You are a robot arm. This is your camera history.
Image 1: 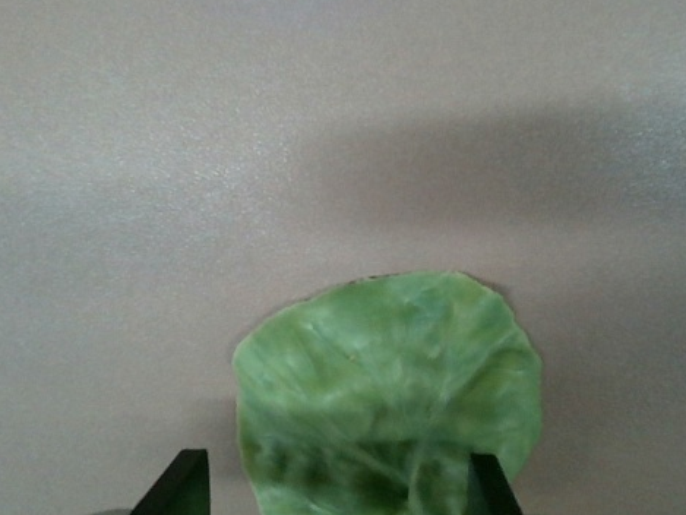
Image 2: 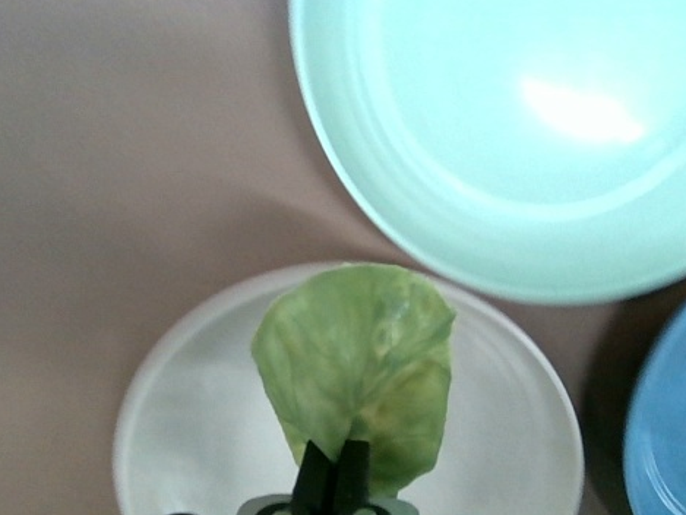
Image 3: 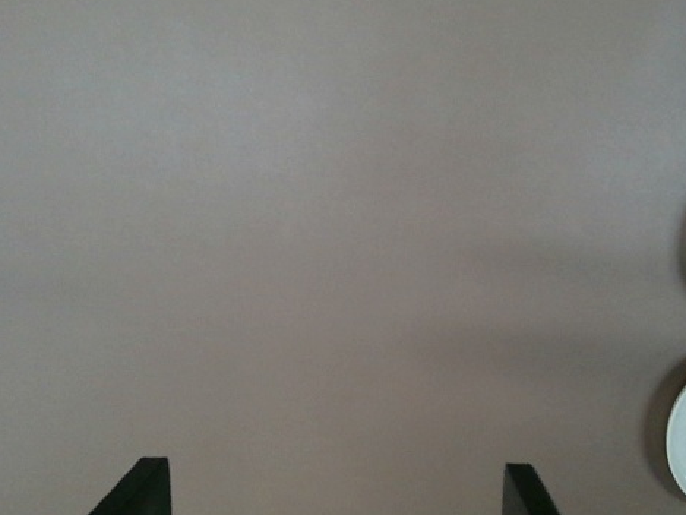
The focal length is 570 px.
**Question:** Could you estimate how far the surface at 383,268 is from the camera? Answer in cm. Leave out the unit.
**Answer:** 58.3

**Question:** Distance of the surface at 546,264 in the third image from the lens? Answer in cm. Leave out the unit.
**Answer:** 57.0

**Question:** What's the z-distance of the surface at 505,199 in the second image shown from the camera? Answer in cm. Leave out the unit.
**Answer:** 21.5

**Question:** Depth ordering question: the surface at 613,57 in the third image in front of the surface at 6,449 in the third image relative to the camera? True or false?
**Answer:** True

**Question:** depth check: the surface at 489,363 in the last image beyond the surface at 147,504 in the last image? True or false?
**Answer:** True

